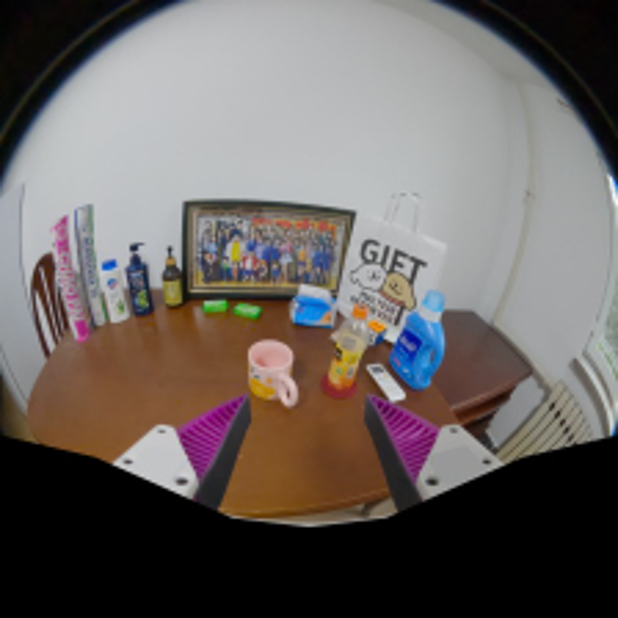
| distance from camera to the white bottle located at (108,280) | 539 millimeters |
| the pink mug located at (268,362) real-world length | 129 millimeters |
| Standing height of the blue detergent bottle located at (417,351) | 233 millimeters |
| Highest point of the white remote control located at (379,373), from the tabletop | 17 millimeters |
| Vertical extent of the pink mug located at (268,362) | 94 millimeters |
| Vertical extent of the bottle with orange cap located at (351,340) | 201 millimeters |
